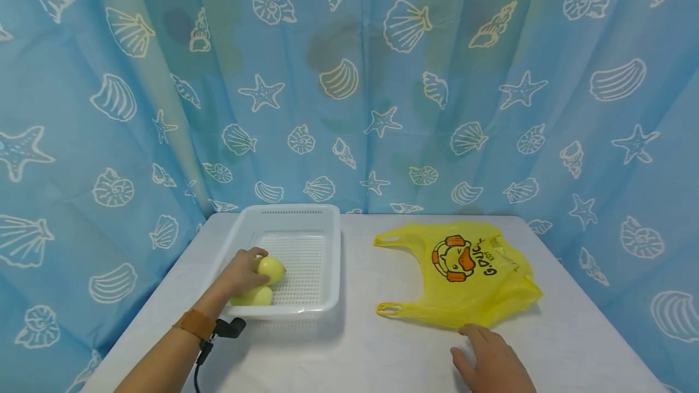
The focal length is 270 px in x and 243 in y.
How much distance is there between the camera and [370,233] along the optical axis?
814 millimetres

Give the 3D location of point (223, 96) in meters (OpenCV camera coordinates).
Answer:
(-0.287, -0.266, 0.646)

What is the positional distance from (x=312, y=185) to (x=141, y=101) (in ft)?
1.50

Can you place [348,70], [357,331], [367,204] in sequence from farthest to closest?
[367,204], [348,70], [357,331]

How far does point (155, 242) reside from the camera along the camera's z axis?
643 millimetres

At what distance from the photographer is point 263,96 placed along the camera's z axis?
64.3 cm

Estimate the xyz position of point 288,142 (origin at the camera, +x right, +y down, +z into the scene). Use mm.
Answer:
(-148, -163, 725)

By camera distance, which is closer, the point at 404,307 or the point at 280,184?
the point at 404,307

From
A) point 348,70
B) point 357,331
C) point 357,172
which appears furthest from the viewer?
point 357,172

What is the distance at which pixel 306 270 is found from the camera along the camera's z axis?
67.4 cm

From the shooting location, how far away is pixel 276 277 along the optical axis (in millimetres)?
607

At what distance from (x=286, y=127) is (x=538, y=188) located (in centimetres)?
75.5

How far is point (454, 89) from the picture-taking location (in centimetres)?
62.9

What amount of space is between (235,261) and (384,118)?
50.6 cm

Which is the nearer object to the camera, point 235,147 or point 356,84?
point 356,84

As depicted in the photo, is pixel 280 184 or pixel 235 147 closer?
pixel 235 147

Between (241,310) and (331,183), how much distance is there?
0.44 m

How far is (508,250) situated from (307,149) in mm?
574

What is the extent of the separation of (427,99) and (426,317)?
535mm

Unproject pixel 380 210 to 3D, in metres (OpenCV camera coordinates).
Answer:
(0.120, 0.047, 0.874)

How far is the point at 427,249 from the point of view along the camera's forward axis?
2.195 feet

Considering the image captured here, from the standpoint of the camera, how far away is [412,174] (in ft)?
2.54

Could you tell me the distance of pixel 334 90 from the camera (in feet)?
2.08
